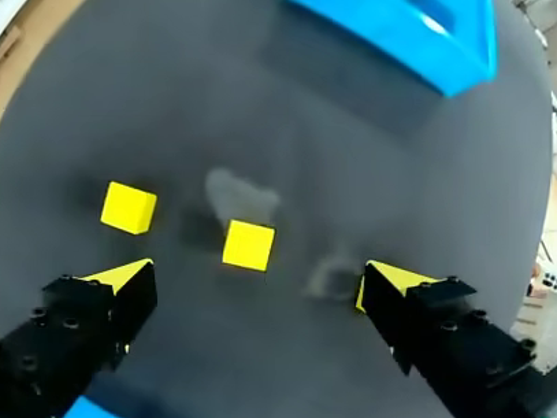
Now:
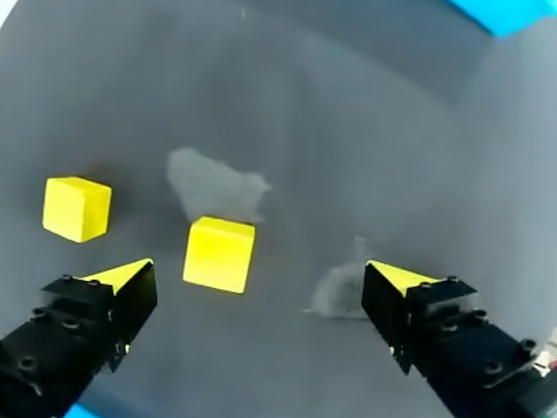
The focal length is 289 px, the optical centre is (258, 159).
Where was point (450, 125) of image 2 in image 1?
[408, 161]
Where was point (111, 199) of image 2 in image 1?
[156, 204]
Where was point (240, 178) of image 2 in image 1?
[260, 193]
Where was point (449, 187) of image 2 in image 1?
[408, 205]
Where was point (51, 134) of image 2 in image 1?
[100, 147]
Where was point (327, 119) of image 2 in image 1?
[322, 155]
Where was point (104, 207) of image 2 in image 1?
[150, 210]
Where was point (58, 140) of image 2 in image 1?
[107, 153]
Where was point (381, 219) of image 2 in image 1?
[358, 227]
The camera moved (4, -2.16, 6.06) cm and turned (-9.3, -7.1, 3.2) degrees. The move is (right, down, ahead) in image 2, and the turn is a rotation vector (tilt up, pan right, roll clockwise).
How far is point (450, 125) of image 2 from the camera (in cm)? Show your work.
Match in image 1: (408, 161)
Lens distortion: too large to triangulate
Depth by eye ≈ 16.2 cm
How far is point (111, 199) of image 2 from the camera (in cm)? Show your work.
Match in image 1: (156, 204)
Lens distortion: too large to triangulate
Depth by eye ≈ 16.2 cm
